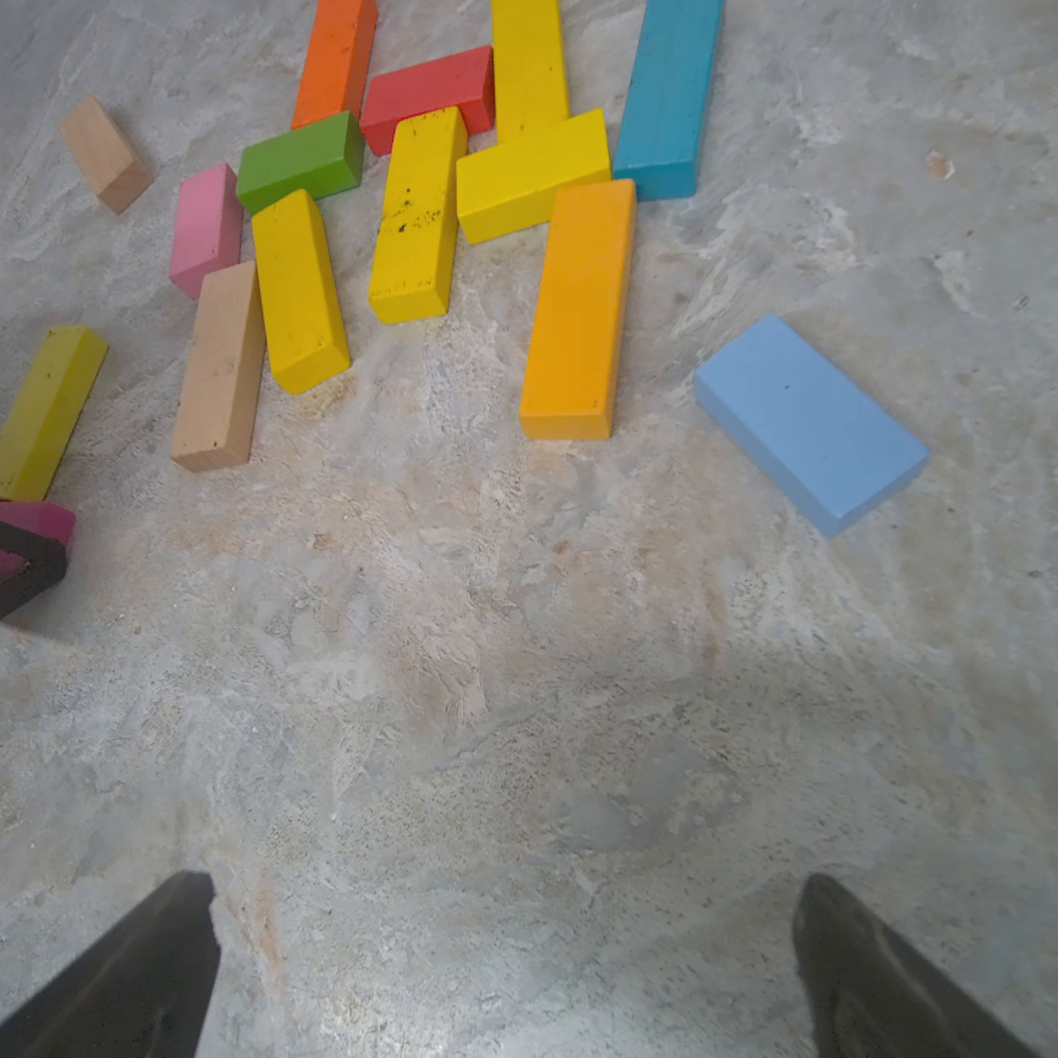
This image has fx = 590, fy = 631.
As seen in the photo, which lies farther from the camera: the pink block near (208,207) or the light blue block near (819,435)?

The pink block

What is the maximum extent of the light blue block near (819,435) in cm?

About 6.1 centimetres

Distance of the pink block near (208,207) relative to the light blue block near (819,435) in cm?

About 30.1 centimetres

